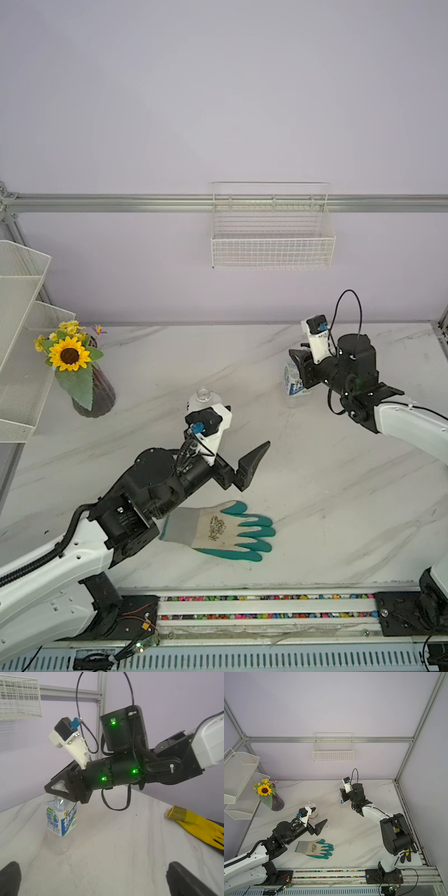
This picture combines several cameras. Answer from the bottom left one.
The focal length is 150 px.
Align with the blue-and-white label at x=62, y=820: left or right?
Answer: Left, that's it.
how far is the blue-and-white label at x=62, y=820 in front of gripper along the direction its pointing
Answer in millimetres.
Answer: 228 millimetres more.
